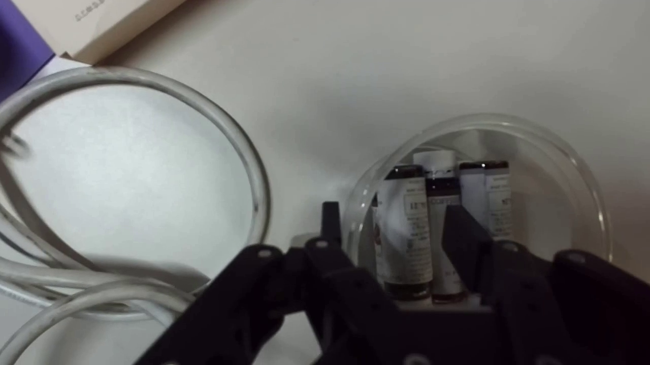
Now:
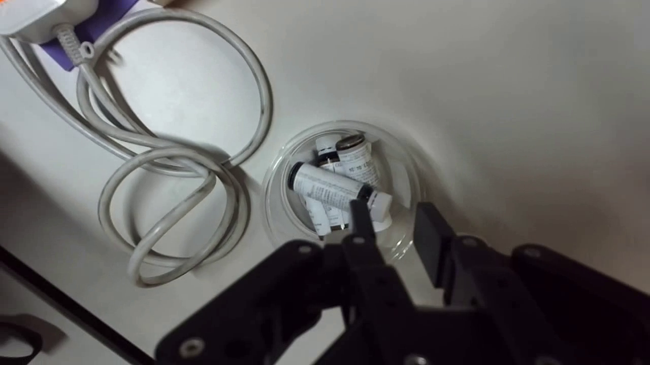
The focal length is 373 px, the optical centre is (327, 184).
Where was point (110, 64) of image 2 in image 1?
[8, 156]
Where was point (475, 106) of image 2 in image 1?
[547, 172]
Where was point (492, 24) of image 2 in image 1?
[558, 63]
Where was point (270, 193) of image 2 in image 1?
hidden
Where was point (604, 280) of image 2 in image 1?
on the gripper
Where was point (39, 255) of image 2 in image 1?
out of view
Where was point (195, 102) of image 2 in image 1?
[149, 203]
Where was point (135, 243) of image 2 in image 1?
out of view
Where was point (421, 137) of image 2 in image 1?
hidden
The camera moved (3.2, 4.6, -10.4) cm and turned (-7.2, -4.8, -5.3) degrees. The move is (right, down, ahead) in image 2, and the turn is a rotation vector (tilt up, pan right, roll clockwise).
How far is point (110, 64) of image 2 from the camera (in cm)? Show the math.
Same point in image 1: (8, 156)
Lens distortion: small
With the camera's turn undone = (8, 156) rotated by (7.2, 4.8, 5.3) degrees = (58, 85)
Shift in x = 58 − 110 = -52 px
Pixels from centre = 58 − 327 = -269 px
Depth = (focal length × move right − pixels from centre × move ahead) ÷ shift = (373 × 3.2 − (-269) × (-10.4)) ÷ (-52) = (1193.6 − 2797.6) ÷ (-52) = -1604 ÷ (-52) = 30.8 cm
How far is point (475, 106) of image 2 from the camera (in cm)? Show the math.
Same point in image 1: (547, 172)
Lens distortion: small
With the camera's turn undone = (547, 172) rotated by (7.2, 4.8, 5.3) degrees = (596, 146)
Shift in x = 596 − 475 = 121 px
Pixels from centre = 596 − 327 = 269 px
Depth = (focal length × move right − pixels from centre × move ahead) ÷ shift = (373 × 3.2 − 269 × (-10.4)) ÷ 121 = (1193.6 − (-2797.6)) ÷ 121 = 3991.2 ÷ 121 = 33.0 cm
